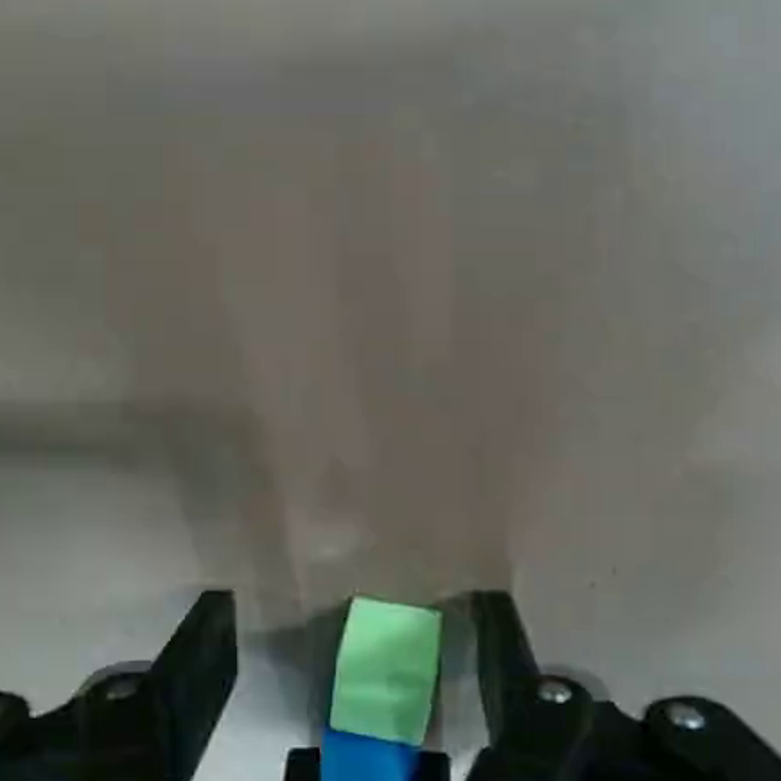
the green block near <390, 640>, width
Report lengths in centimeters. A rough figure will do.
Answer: 2 centimeters
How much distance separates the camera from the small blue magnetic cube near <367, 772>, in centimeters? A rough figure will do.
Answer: 14 centimeters
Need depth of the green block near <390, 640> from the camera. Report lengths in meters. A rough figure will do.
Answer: 0.14 meters
